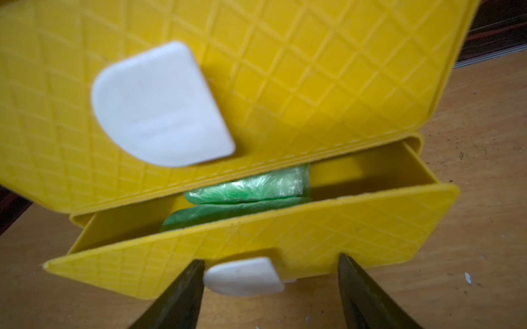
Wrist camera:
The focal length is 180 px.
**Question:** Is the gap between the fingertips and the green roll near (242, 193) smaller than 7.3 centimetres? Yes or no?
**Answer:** Yes.

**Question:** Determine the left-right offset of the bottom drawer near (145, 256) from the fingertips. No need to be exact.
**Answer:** That's 6 centimetres left.

